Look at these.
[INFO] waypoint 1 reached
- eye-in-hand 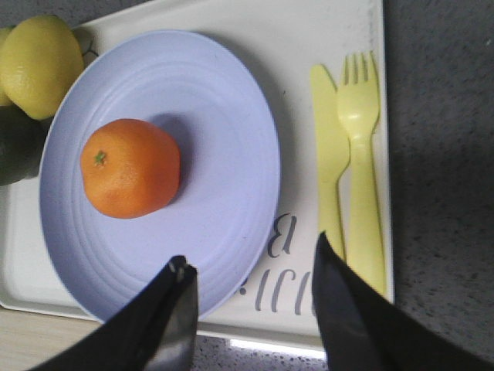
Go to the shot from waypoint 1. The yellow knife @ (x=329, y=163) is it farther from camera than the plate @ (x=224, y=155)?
no

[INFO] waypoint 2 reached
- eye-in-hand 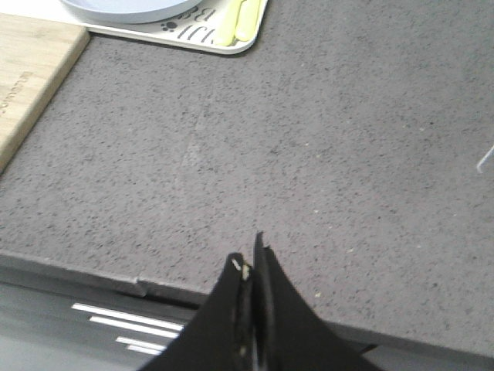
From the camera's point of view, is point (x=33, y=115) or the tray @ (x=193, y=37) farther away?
tray @ (x=193, y=37)

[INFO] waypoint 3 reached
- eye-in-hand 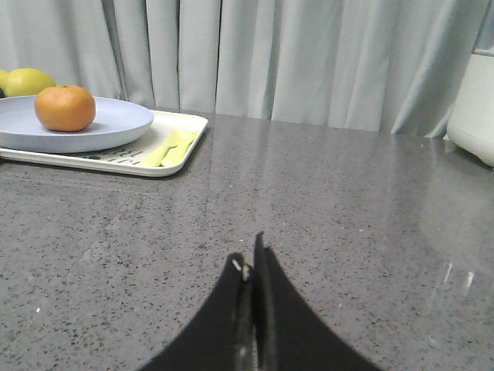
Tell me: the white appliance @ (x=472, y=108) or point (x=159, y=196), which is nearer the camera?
point (x=159, y=196)

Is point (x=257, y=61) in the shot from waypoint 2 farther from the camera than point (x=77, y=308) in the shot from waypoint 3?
yes

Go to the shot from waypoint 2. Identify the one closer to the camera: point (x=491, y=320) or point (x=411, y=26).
point (x=491, y=320)

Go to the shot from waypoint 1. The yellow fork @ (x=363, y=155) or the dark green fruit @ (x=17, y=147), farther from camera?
dark green fruit

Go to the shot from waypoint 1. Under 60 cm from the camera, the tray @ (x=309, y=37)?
yes

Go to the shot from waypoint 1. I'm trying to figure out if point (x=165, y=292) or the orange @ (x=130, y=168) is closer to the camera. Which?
point (x=165, y=292)

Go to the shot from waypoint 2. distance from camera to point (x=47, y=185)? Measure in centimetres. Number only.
34.4

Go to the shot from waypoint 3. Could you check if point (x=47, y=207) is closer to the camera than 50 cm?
yes

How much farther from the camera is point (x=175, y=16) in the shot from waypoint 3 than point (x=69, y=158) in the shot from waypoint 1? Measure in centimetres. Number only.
36.1

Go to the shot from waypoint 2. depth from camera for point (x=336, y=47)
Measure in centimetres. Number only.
45.6

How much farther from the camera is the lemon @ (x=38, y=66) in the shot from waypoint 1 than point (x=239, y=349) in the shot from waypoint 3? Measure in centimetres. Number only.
24.2

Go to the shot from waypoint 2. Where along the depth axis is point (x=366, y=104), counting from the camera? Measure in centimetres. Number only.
40.7

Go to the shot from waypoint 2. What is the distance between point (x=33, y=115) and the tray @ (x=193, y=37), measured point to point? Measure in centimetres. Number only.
19.7

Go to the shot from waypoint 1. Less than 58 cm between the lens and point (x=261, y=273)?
yes

